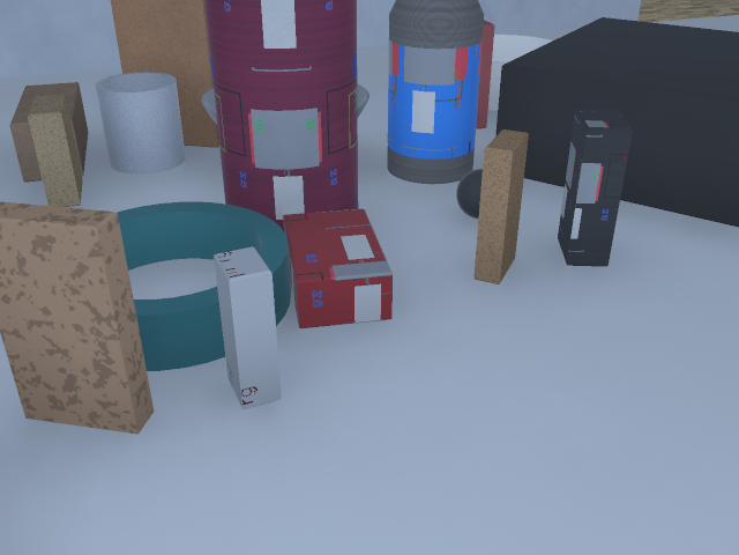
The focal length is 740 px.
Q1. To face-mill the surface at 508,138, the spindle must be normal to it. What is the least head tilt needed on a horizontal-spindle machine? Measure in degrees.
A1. 90

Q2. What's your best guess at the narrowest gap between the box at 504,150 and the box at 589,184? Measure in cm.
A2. 2.3

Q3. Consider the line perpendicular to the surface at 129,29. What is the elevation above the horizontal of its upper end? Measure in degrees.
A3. 0

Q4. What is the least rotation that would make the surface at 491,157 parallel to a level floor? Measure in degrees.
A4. 90

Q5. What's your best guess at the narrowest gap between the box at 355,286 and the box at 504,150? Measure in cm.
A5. 4.2

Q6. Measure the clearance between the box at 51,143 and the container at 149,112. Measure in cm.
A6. 2.2

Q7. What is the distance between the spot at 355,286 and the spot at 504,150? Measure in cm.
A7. 8.0

